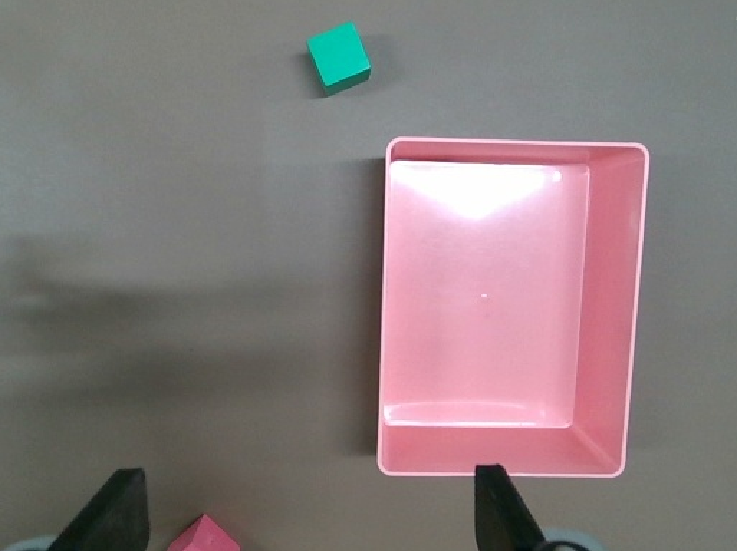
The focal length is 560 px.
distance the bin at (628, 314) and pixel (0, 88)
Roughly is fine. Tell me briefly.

Best guess: 70cm.

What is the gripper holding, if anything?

Nothing

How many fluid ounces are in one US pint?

16 fluid ounces

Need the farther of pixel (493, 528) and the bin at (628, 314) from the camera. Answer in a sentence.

The farther one is the bin at (628, 314).

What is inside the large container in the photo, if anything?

There is nothing inside the container; it is empty.

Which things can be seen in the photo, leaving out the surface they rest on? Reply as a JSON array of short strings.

["pink bin", "green block", "pink object with a pointed top", "black gripper fingers"]

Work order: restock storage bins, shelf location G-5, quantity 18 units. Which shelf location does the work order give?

The shelf location is G-5.

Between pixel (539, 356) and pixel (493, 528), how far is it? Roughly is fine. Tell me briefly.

Around 53cm, point to point.

